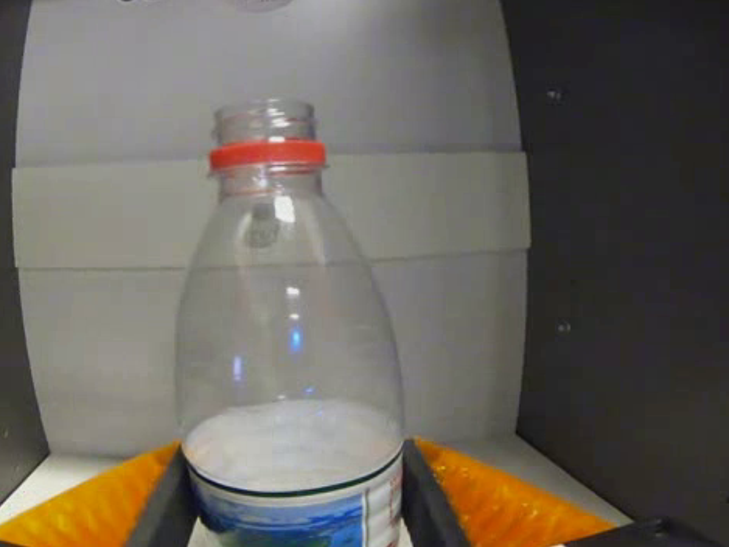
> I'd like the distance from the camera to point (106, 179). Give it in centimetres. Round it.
Roughly 27 cm
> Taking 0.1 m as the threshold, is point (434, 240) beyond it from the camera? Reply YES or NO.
YES
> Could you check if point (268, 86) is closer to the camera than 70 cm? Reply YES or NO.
YES
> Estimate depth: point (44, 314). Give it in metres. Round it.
Roughly 0.28 m
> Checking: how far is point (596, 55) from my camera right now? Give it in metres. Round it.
Roughly 0.23 m
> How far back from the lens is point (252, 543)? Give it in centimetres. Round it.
Roughly 11 cm
